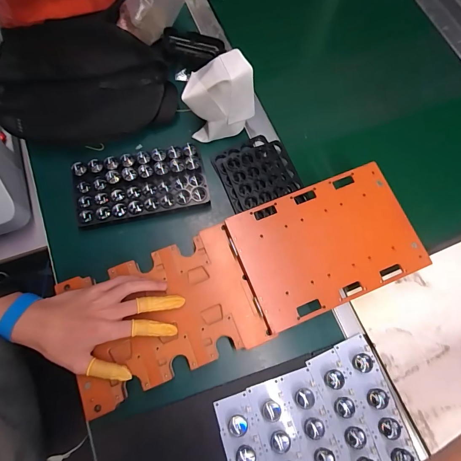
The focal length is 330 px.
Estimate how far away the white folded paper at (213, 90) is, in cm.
49.4
